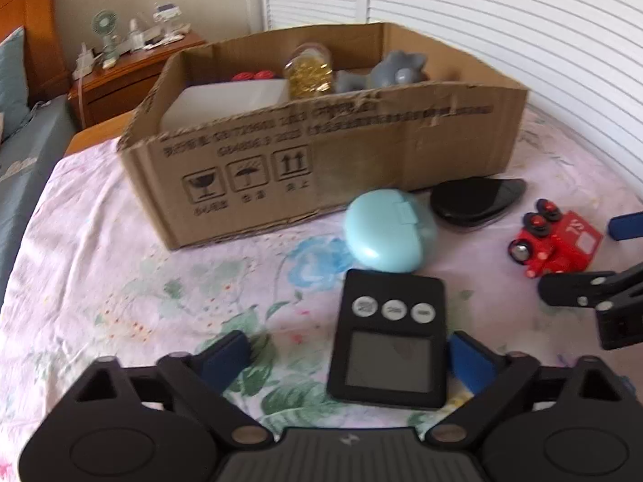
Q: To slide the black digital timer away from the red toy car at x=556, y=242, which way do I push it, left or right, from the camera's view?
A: left
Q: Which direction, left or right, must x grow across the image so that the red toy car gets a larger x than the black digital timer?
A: right
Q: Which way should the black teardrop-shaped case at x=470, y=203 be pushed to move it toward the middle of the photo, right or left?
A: left
